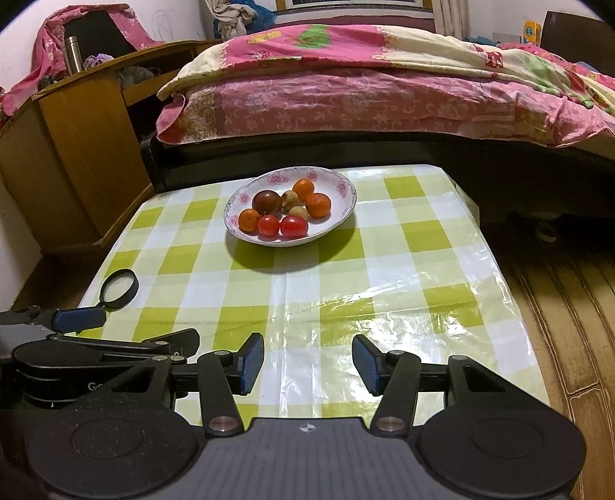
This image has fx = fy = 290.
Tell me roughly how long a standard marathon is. About 42.2 kilometres
If you measured from the camera, would the green-checked table at (x=403, y=277) or the dark plum at (x=266, y=202) be closer? The green-checked table, I think.
Using depth, how far is the white floral plate at (x=344, y=189) from the surface at (x=511, y=371)? They're about 13 inches apart.
Estimate how far the dark plum at (x=266, y=202) lies from the green-checked table at (x=403, y=277) in the physical scene. Best guess: 8 inches.
How far is the white floral plate at (x=344, y=189) from where the picture was taken? 16 inches or so.
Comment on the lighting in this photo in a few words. Bright, with some glare
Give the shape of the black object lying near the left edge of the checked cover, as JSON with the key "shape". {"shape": "ring"}
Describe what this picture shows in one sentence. A black two-fingered gripper faces a table with a green and white checked cover and a floral bowl of round produce, with a bed covered in colourful fabric behind it.
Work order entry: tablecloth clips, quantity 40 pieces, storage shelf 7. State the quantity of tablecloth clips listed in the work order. The work order lists 40 pieces.
